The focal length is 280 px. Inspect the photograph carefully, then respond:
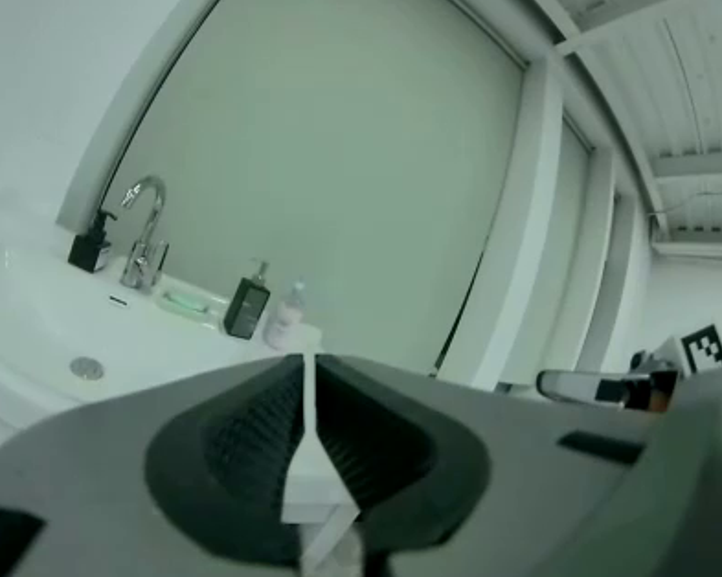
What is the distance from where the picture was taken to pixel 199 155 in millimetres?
670

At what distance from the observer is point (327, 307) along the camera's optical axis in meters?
1.002

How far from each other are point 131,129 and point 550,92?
191.8cm

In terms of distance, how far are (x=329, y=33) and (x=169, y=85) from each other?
2.004ft

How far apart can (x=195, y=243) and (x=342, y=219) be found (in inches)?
19.49

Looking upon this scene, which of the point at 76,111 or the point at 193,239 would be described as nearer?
the point at 76,111

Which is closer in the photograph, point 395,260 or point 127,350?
point 127,350

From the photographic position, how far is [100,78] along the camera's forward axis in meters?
0.359

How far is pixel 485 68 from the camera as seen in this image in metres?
1.105

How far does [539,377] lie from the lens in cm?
25.2

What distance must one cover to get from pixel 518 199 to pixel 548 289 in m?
0.708

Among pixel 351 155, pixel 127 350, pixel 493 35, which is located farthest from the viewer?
pixel 493 35

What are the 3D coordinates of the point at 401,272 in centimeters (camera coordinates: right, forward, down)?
(16.1, 111.1, -5.9)

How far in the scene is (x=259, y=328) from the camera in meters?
0.693

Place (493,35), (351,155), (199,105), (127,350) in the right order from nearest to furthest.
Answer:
(127,350) < (199,105) < (351,155) < (493,35)

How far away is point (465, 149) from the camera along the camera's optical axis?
112.9cm

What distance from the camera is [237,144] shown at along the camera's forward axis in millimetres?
714

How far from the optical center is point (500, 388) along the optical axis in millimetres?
1757

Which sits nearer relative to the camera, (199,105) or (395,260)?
(199,105)

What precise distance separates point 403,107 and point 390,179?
12.00 inches

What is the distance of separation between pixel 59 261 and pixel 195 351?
35.8 cm

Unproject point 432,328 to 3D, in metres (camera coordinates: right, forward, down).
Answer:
(0.321, 1.274, 0.181)

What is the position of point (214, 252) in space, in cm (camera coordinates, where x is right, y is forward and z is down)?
(-44.9, 77.2, -9.7)
